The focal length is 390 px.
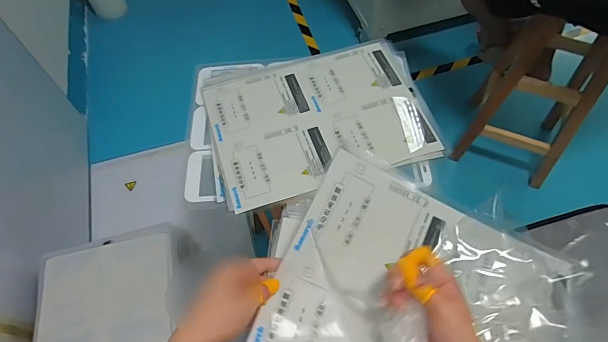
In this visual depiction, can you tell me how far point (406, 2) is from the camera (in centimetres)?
135.8

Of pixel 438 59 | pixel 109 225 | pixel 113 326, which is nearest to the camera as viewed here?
pixel 113 326

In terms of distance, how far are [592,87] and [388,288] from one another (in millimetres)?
978

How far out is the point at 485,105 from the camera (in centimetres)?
118.2

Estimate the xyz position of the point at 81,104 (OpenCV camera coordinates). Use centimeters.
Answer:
(-93.4, -28.1, 162.2)

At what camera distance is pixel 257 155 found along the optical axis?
0.670 meters

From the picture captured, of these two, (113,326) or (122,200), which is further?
(122,200)

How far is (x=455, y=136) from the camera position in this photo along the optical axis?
5.280ft

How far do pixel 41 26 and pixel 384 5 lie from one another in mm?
1328

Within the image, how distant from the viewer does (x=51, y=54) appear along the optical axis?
153.1cm

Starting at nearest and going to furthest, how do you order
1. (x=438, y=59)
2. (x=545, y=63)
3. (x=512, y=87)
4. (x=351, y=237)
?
(x=351, y=237), (x=512, y=87), (x=545, y=63), (x=438, y=59)

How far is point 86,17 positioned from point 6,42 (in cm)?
90.2

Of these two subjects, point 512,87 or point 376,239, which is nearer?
point 376,239

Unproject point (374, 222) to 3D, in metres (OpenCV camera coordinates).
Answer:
(0.087, 0.063, 0.478)

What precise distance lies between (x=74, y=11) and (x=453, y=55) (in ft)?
5.753

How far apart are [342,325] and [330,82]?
46.6 cm

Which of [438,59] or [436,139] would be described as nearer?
[436,139]

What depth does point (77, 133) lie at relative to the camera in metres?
1.484

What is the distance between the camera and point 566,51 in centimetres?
117.3

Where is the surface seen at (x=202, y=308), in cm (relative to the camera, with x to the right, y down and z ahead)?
(-10.0, 13.5, 38.2)

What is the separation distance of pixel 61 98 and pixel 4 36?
12.82 inches

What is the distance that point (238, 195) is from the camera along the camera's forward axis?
2.090ft

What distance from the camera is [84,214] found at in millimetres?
1345
